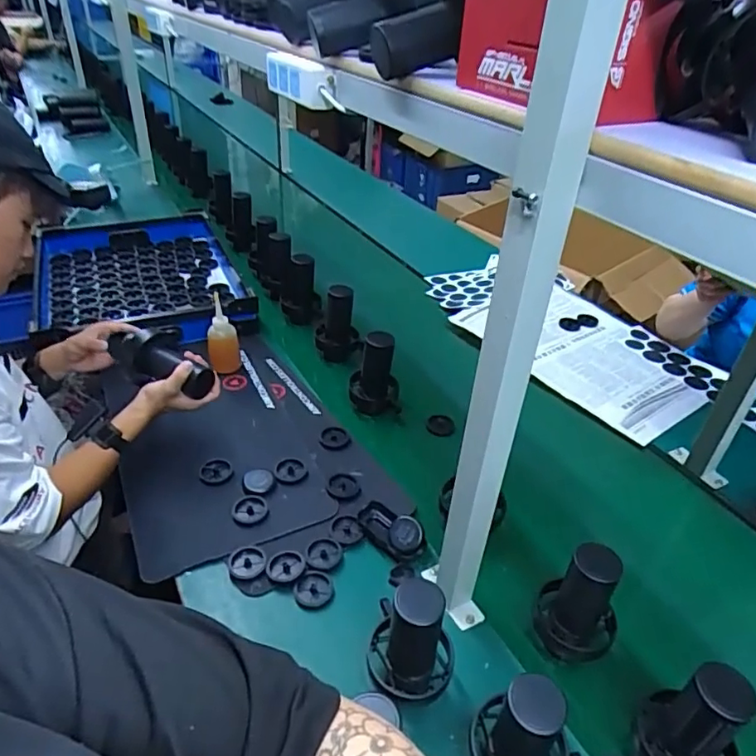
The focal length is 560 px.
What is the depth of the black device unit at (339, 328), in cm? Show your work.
Opposite edges: (331, 285), (341, 363)
Physical span ≈ 16.9 cm
Span in the image = √((341 − 331)² + (363 − 285)²) = 79 px
Depth = focal length × physical span ÷ span in the image = 560 × 16.9 ÷ 79 = 119.8 cm
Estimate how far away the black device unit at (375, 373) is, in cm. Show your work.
Opposite edges: (370, 331), (377, 416)
Physical span ≈ 15.9 cm
Span in the image = √((377 − 370)² + (416 − 331)²) = 85 px
Depth = focal length × physical span ÷ span in the image = 560 × 15.9 ÷ 85 = 104.8 cm
